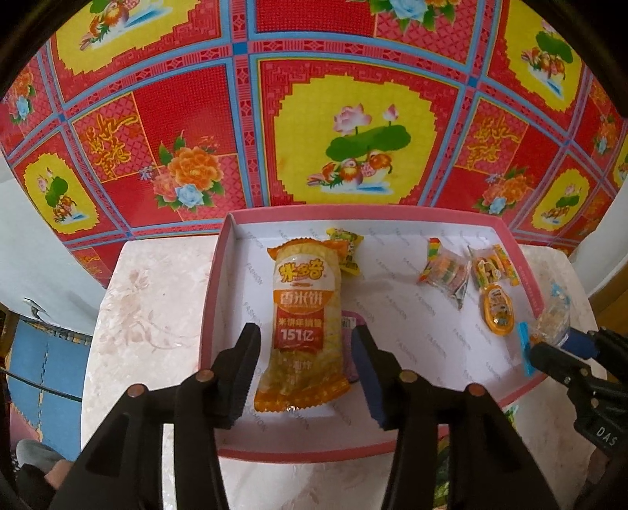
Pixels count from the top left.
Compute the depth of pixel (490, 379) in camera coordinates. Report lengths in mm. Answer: The depth is 134mm.
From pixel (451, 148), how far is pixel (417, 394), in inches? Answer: My estimate is 6.7in.
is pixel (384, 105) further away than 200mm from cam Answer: No.
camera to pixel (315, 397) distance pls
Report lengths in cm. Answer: 11.4cm from the camera.
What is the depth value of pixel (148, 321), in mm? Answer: Looks like 159mm.
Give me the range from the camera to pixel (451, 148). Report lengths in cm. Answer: Close to 14.2cm.
